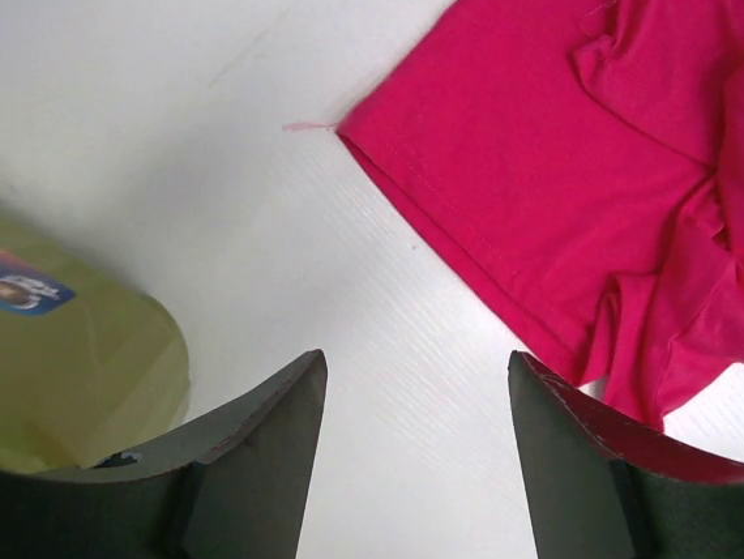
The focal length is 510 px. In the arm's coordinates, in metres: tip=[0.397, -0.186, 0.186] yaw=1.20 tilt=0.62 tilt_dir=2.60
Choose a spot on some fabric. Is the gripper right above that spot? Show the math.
Fabric: at (607, 145)
Going straight down, the gripper lands at: (384, 252)
Error right in the picture ≈ 0.132 m
Error up in the picture ≈ 0.062 m
Picture right, in the arm's axes = (cos(yaw), sin(yaw)) = (cos(1.20), sin(1.20)) = (0.362, 0.932)
Picture up, in the arm's axes = (-sin(yaw), cos(yaw)) = (-0.932, 0.362)
Move = error right × picture right + error up × picture up = 0.132 × (0.362, 0.932) + 0.062 × (-0.932, 0.362) = (-0.010, 0.145) m
Target = tip + move = (0.397, -0.186) + (-0.010, 0.145) = (0.387, -0.041) m
Length of the move = √((-0.010)² + 0.145²) = 0.145 m
Lined up (within 0.02 m)? 0.145 ≥ 0.02, so no
